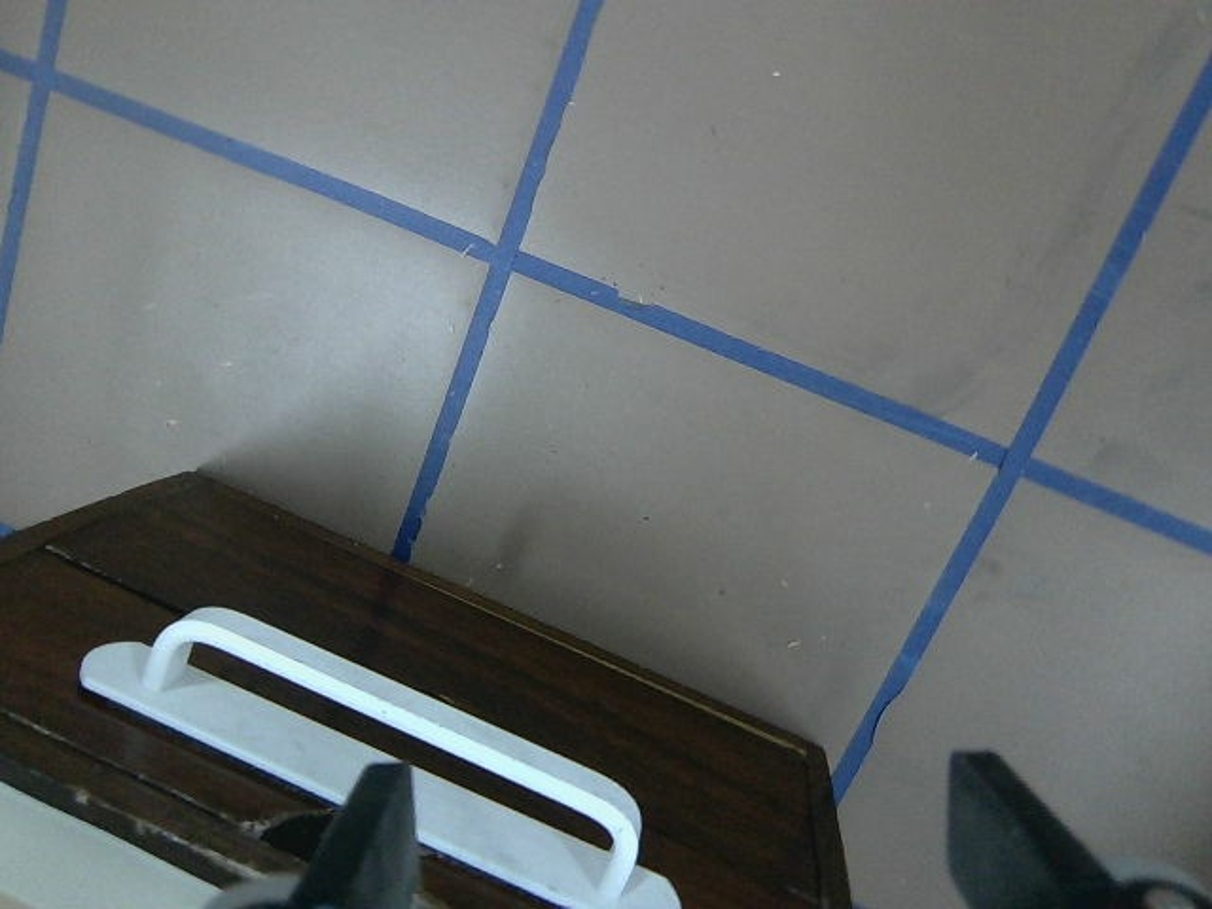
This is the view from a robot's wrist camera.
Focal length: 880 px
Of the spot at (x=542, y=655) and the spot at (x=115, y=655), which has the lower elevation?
It's the spot at (x=542, y=655).
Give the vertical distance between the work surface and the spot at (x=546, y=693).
It's 6.3 cm up.
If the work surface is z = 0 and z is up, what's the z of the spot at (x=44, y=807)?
Its height is 21.4 cm.
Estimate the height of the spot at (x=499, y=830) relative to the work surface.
It's 15.7 cm up.
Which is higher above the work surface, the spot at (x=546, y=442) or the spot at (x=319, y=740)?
It's the spot at (x=319, y=740).
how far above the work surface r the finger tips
The drop is 25.2 cm.
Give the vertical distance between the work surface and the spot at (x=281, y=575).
Its height is 6.3 cm.
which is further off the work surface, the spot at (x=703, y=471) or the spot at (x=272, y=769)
It's the spot at (x=272, y=769).
